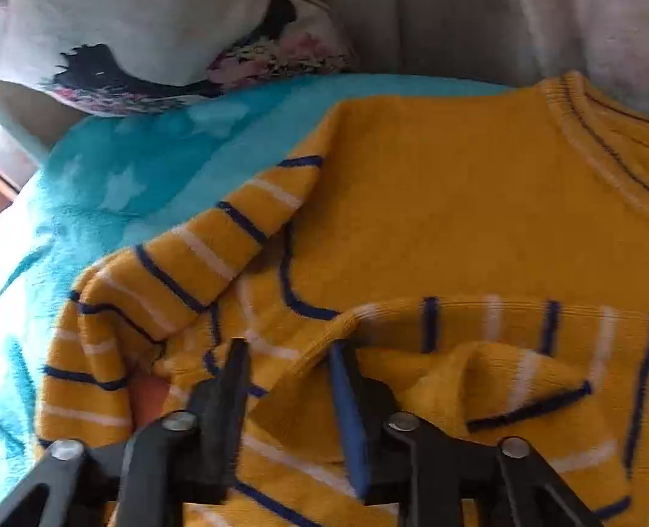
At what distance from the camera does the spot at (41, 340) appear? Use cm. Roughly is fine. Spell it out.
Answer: twenty-three centimetres
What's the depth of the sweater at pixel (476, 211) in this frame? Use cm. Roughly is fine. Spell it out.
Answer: fourteen centimetres
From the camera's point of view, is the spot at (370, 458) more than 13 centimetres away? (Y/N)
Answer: N
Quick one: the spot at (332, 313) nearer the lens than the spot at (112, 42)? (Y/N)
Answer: Y
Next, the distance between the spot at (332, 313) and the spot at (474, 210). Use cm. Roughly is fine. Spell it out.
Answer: seven centimetres
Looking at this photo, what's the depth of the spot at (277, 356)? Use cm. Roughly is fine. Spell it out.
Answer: fourteen centimetres
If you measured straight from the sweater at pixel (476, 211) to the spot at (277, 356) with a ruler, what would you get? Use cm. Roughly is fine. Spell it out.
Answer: ten centimetres
